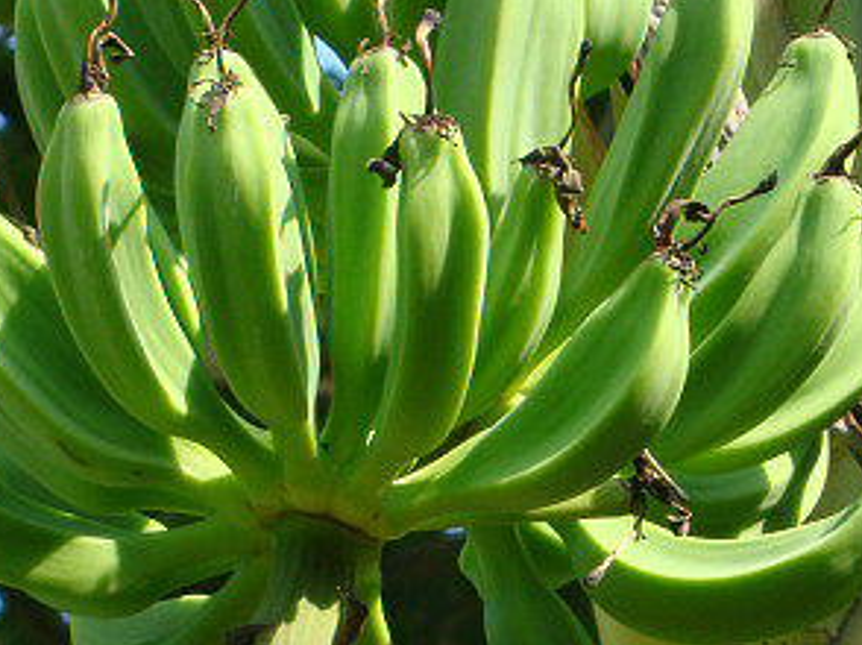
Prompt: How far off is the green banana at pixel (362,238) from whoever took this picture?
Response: Approximately 1154 mm.

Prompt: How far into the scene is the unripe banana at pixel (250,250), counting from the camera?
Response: Approximately 1143 mm.

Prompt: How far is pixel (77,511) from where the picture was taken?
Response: Approximately 1262 mm.

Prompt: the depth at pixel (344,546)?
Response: Approximately 1173 mm.

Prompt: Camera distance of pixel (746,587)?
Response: Approximately 1219 mm.

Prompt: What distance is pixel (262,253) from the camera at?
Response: Approximately 1142 mm.

